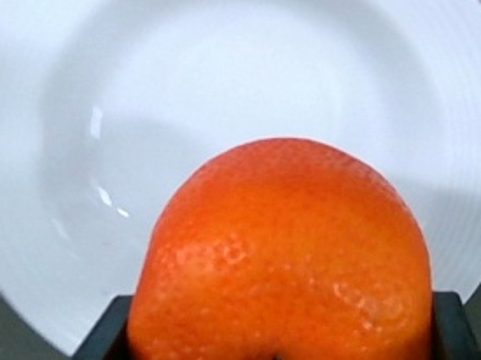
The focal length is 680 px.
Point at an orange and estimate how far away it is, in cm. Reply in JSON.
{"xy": [280, 317], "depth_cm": 12.3}
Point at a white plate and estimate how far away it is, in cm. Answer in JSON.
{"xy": [198, 11], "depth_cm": 26.9}
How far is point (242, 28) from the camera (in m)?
0.272
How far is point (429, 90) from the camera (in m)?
0.279
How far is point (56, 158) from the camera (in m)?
0.276
